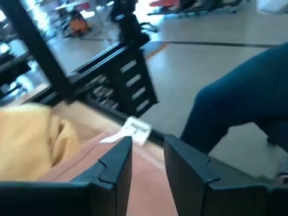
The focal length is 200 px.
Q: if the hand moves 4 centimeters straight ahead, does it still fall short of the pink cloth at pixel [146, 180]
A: yes
